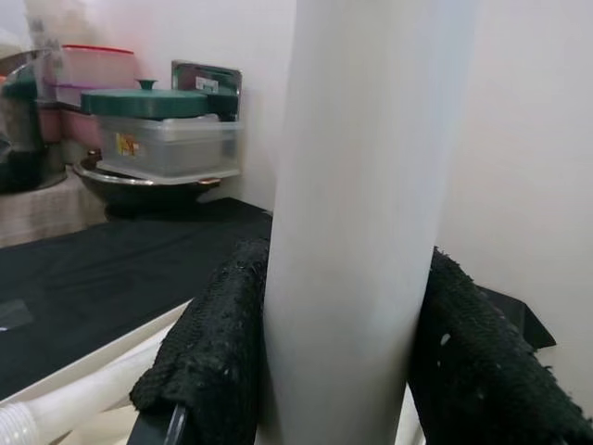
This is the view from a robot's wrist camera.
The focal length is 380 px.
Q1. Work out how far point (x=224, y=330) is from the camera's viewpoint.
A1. Around 6.0 centimeters.

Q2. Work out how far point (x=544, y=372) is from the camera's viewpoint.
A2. Around 5.6 centimeters.

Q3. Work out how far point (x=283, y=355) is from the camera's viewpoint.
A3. Around 6.9 centimeters.

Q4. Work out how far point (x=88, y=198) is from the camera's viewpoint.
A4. Around 94.3 centimeters.

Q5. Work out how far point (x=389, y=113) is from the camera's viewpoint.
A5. Around 5.8 centimeters.

